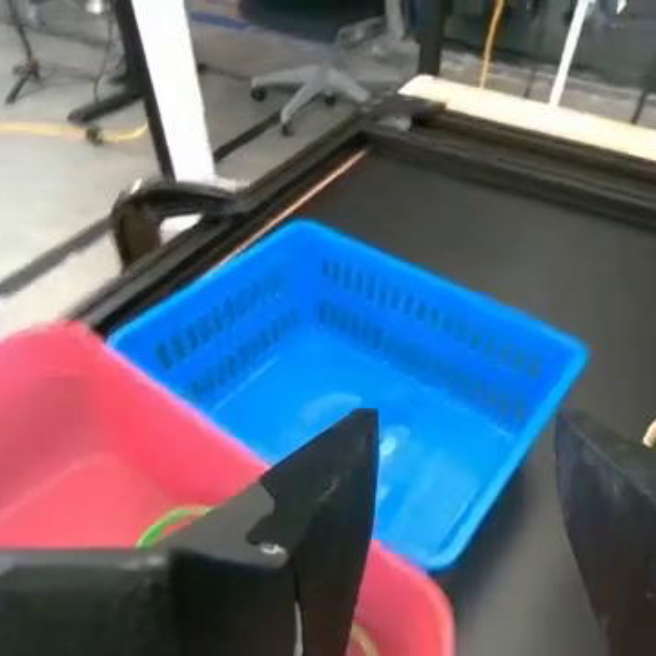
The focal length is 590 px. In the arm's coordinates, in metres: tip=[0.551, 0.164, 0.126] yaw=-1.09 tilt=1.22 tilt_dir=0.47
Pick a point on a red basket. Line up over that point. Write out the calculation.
Red basket: pixel (30, 429)
Going straight down, the gripper lands at: (445, 591)
Offset right in the picture: about -0.152 m
Offset up in the picture: about 0.074 m
Picture right, in the arm's axes = (cos(yaw), sin(yaw)) = (cos(-1.09), sin(-1.09)) = (0.462, -0.887)
Picture up, in the arm's axes = (-sin(yaw), cos(yaw)) = (0.887, 0.462)
Move = offset right * picture right + offset up * picture up = -0.152 * (0.462, -0.887) + 0.074 * (0.887, 0.462) = (-0.005, 0.169) m
Target = tip + move = (0.551, 0.164) + (-0.005, 0.169) = (0.546, 0.333) m
Length of the move = sqrt((-0.005)^2 + 0.169^2) = 0.169 m
Lined up before moving (within 0.02 m)? 0.169 >= 0.02, so no
